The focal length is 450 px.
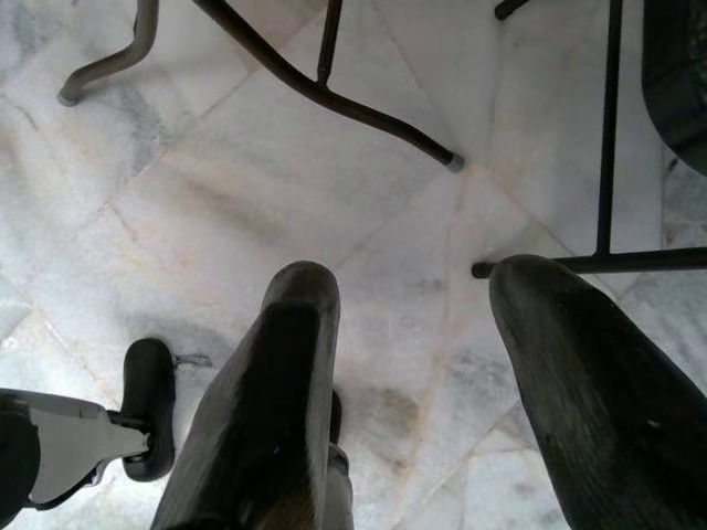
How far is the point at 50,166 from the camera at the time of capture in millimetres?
700

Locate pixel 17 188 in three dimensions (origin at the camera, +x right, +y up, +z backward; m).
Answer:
(-0.529, 0.113, -0.699)

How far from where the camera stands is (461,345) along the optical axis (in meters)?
0.646

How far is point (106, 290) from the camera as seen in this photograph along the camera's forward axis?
2.200 ft

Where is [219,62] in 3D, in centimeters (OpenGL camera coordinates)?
(-21.1, 31.3, -70.2)

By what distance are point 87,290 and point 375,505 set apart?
1.735 feet

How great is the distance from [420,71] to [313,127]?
0.618 ft

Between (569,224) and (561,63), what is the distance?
9.92 inches

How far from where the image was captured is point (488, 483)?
624 millimetres

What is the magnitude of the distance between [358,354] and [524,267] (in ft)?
1.883

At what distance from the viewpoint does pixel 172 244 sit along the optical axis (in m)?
0.675

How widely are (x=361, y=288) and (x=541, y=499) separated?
38.9cm

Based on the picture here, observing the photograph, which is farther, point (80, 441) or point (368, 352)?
point (368, 352)

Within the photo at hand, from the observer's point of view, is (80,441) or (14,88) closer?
(80,441)

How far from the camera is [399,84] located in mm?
687

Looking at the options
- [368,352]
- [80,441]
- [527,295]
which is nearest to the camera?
[527,295]

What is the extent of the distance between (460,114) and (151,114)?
1.581 ft

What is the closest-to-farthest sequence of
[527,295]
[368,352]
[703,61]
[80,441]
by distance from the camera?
[527,295], [703,61], [80,441], [368,352]

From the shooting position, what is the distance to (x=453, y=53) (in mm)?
690

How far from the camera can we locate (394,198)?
0.671 m

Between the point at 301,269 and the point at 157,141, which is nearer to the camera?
the point at 301,269

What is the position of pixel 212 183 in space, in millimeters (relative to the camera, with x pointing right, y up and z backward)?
(-215, 117, -683)

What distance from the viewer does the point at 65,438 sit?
0.379 meters
